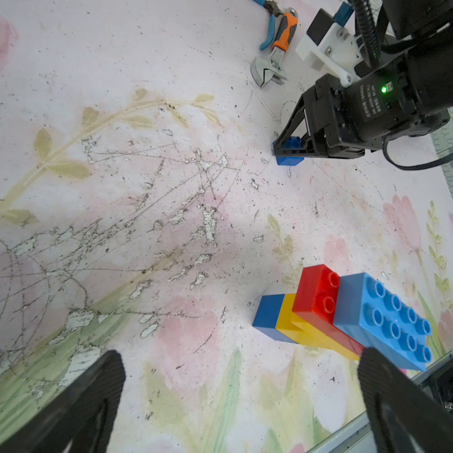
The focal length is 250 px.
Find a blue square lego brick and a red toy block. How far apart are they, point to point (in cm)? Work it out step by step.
Blue square lego brick: at (373, 316), depth ≈ 14.4 cm
Red toy block: at (315, 301), depth ≈ 15.9 cm
Difference across the image ≈ 2.9 cm
Depth difference = 15.9 − 14.4 = 1.5 cm
Distance = √(difference across the image² + depth difference²) = √(2.9² + 1.5²) = 3.3 cm
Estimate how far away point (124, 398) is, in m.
0.189
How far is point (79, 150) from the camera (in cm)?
21.9
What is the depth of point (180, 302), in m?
0.228
